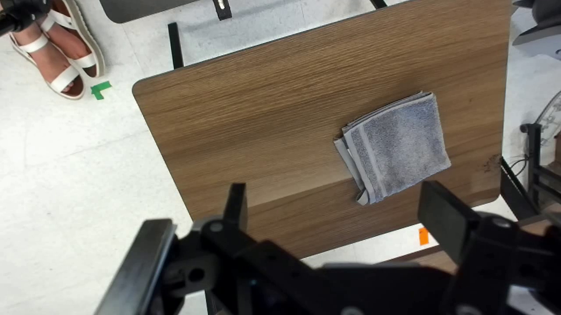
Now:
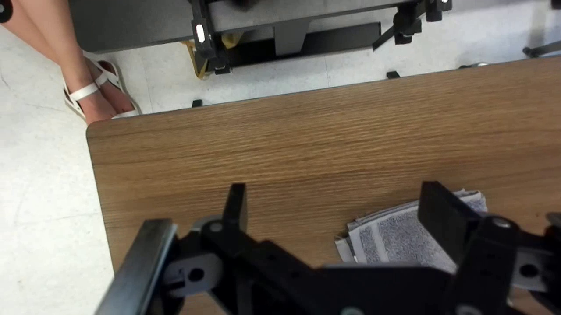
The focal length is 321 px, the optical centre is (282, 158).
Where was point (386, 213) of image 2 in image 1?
[368, 117]
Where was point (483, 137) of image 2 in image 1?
[436, 50]
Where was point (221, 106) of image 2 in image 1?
[238, 54]
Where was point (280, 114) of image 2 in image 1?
[285, 54]
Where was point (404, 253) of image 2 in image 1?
[382, 141]
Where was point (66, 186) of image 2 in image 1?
[64, 126]
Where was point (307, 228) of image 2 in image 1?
[313, 136]
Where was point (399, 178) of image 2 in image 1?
[376, 90]
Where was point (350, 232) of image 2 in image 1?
[345, 133]
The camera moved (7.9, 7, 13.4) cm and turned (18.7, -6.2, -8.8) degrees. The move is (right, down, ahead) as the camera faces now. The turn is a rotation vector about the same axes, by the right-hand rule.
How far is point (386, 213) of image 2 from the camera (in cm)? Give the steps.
In image 1: (368, 117)
Lens distortion: small
Corrected for the turn = (368, 117) rotated by (-18.7, 6.2, 8.8) degrees = (406, 240)
Shift in y = 240 - 213 = 27 px
Pixels from centre = 240 - 158 = 82 px
Depth = (focal length × move down - pixels from centre × move ahead) / shift = (321 × 7 - 82 × 13.4) / 27 = (2247 - 1098.8) / 27 = 1148.2 / 27 = 42.5 cm
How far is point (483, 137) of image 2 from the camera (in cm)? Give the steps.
In image 1: (436, 50)
Lens distortion: small
Corrected for the turn = (436, 50) rotated by (-18.7, 6.2, 8.8) degrees = (481, 183)
Shift in y = 183 - 137 = 46 px
Pixels from centre = 183 - 158 = 25 px
Depth = (focal length × move down - pixels from centre × move ahead) / shift = (321 × 7 - 25 × 13.4) / 46 = (2247 - 335) / 46 = 1912 / 46 = 41.6 cm
